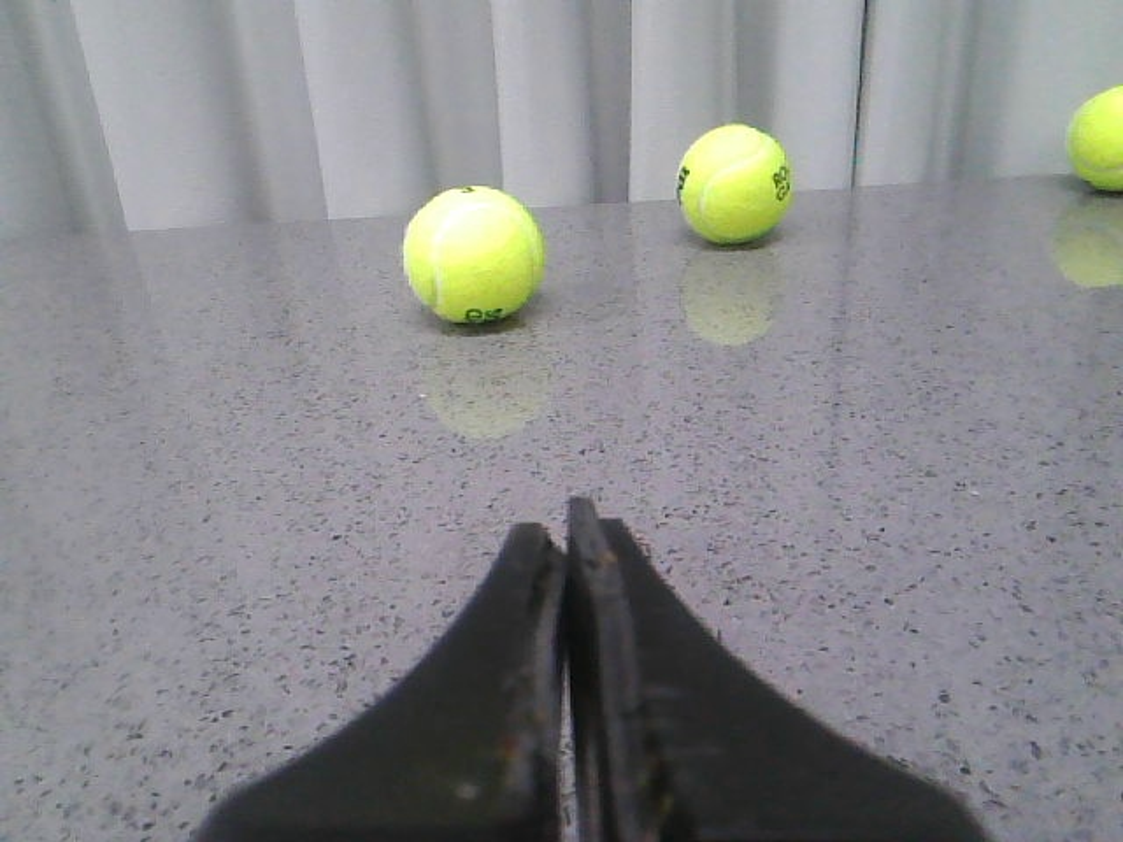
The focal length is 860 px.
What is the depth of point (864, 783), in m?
0.063
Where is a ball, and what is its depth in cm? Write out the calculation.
Pixel: (474, 246)
Edge pixels: (402, 254), (544, 254)
Span in the image = 544 − 402 = 142 px
Real span ≈ 7.2 cm
Distance from the camera = focal length × real span / span in the image = 860 × 7.2 / 142 = 43.6 cm
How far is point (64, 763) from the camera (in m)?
0.203
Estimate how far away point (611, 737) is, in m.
0.080
